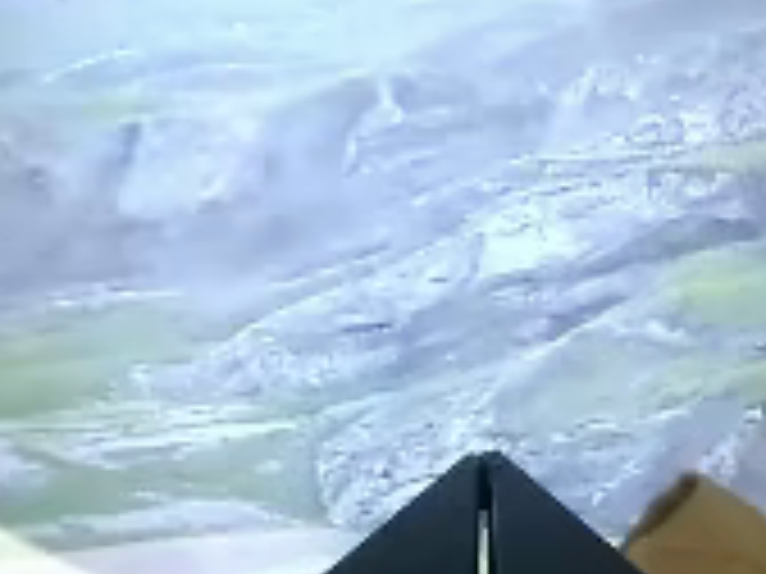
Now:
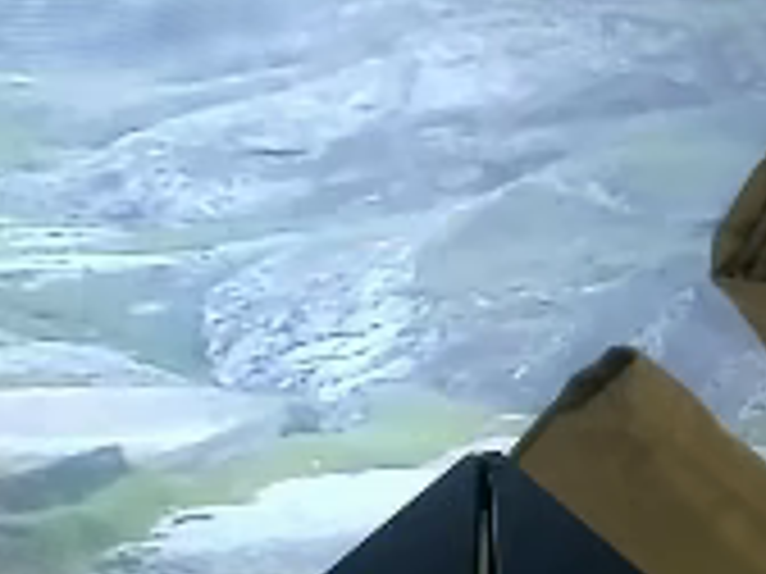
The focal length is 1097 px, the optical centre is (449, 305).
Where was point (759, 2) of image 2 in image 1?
out of view
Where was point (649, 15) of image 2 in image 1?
[695, 164]
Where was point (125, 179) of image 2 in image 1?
[246, 363]
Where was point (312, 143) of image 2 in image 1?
[396, 316]
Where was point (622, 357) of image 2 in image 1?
[691, 479]
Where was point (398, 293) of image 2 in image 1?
[481, 436]
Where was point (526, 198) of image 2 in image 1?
[591, 341]
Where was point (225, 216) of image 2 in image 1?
[328, 385]
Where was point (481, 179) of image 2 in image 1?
[548, 329]
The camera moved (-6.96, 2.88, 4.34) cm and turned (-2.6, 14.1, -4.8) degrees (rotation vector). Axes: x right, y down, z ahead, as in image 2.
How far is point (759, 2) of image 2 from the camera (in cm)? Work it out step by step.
Match in image 1: out of view, so can't triangulate
Depth by eye ≈ 36.0 cm
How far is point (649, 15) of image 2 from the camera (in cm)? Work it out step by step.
Match in image 1: (695, 164)
Lens distortion: small
With the camera's turn undone = (695, 164) rotated by (2.6, -14.1, 4.8) degrees = (435, 127)
Parallax in x = 435 − 649 = -214 px
Pixels from centre = 435 − 449 = -14 px
Depth = (focal length × move right − pixels from centre × move ahead) / parallax = (1097 × (-6.96) − (-14) × 4.34) / (-214) = (-7635.12 − (-60.76)) / (-214) = -7574.36 / (-214) = 35.4 cm
